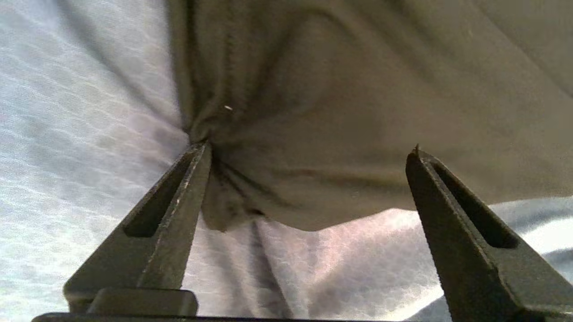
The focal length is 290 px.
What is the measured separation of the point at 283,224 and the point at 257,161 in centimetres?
3.7

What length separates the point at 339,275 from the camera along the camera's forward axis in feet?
0.52

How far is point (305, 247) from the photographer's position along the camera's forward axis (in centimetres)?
14.4

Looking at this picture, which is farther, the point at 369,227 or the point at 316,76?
the point at 369,227

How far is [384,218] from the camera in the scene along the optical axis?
163 millimetres

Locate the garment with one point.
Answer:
(335, 89)

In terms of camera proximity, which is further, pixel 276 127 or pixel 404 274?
pixel 404 274

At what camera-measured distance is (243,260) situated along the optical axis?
5.83 inches

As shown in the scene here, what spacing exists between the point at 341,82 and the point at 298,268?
9.1cm

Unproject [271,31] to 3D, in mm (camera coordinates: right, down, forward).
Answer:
(-6, -49, 107)

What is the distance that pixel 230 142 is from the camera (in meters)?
0.11

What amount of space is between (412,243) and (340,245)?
0.05 m

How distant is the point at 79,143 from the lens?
0.344ft

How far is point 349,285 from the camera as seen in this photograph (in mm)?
161

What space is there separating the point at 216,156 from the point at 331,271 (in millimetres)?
89

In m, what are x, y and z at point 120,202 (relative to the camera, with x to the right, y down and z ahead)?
(-0.066, 0.015, 0.114)

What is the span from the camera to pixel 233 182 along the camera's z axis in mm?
121
